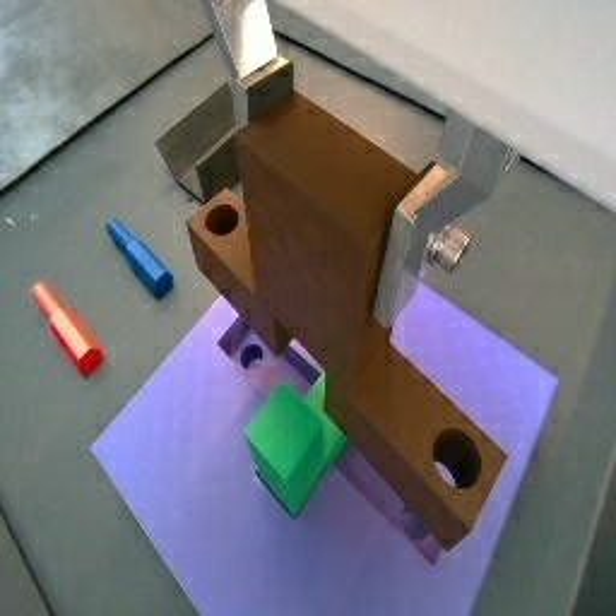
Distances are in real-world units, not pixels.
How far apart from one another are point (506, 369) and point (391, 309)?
0.17 meters

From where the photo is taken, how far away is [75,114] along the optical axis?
0.51m

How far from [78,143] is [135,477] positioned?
41.5cm

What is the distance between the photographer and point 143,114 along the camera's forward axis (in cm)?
52.9

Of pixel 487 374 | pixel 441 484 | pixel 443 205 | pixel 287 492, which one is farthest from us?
pixel 487 374

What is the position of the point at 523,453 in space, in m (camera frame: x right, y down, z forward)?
(0.141, 0.068, 0.237)

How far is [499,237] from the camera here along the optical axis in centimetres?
38.6

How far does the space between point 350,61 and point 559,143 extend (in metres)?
0.53

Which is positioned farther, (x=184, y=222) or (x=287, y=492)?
(x=184, y=222)

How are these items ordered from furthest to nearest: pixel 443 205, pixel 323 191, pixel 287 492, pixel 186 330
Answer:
1. pixel 186 330
2. pixel 287 492
3. pixel 323 191
4. pixel 443 205

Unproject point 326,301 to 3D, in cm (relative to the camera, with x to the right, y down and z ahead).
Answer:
(1.0, -0.3, 14.7)

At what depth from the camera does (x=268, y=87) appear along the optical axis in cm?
14.3

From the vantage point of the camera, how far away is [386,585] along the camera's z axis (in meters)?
0.21

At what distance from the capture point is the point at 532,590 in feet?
0.82

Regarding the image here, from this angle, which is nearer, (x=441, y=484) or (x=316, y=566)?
(x=441, y=484)

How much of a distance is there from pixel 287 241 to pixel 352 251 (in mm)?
36

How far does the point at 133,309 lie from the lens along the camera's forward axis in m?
0.38

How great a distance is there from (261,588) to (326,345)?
12.2 cm

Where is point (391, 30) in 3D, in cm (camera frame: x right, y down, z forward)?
(1.7, -3.9, 7.0)

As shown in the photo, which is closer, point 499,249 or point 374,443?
point 374,443

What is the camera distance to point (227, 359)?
0.28 metres

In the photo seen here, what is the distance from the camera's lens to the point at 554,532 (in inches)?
10.36

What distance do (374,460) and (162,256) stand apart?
305 mm
